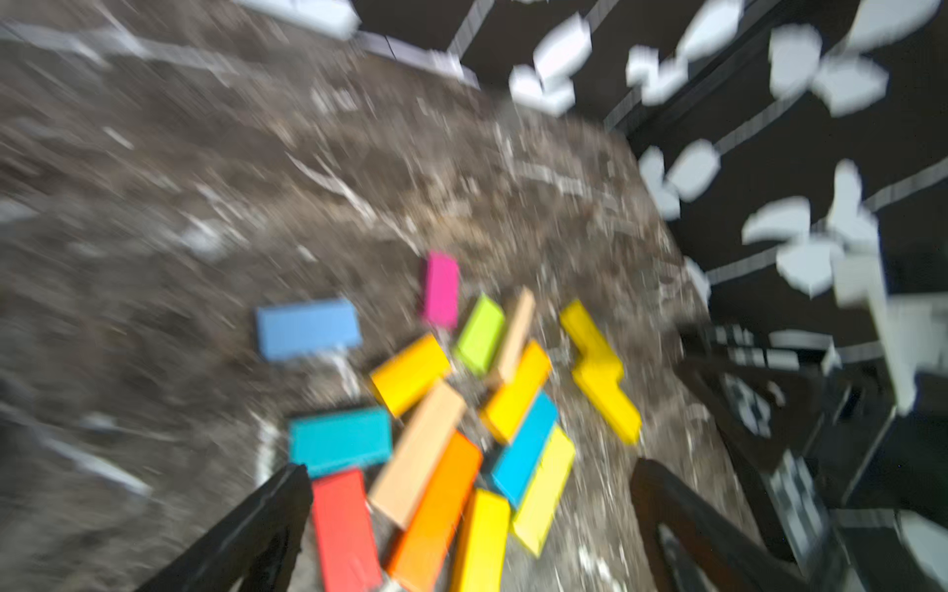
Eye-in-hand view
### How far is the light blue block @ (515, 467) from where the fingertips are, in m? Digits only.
0.197

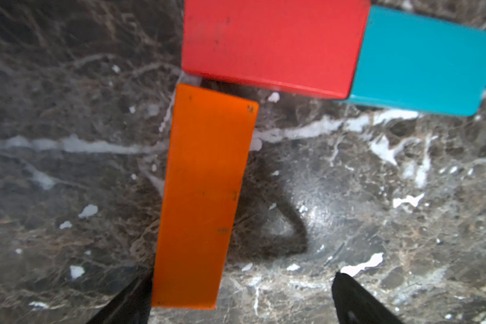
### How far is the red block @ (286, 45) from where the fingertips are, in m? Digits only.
0.095

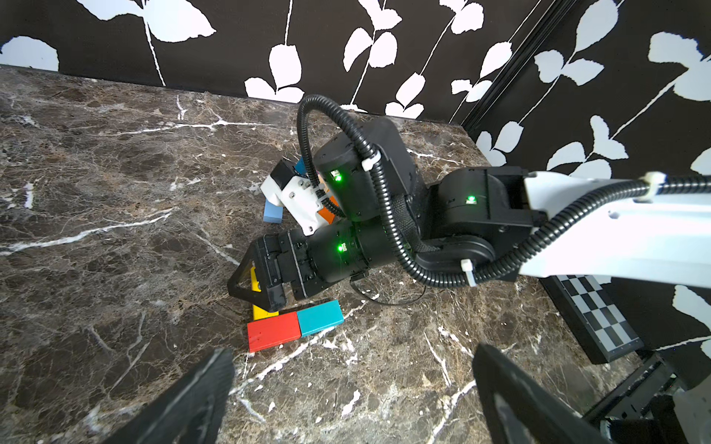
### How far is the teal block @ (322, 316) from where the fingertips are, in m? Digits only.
0.248

